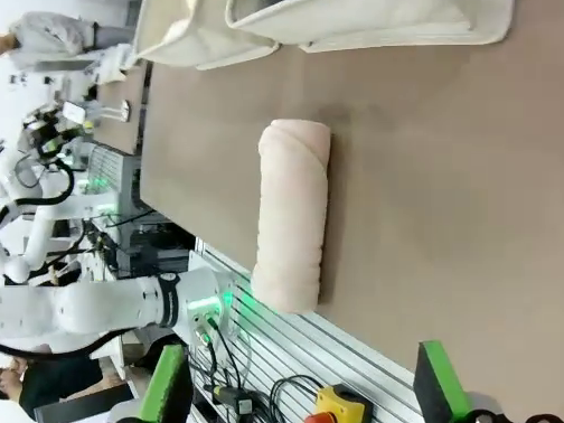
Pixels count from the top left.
How much is the width of the cream-pink towel roll, in millimetres? A rough figure will do. Spell it out.
Seventy-four millimetres.
I need the length of the cream-pink towel roll. (Unit: millimetres) A rough figure will do. Spell it out.
Two hundred thirteen millimetres.
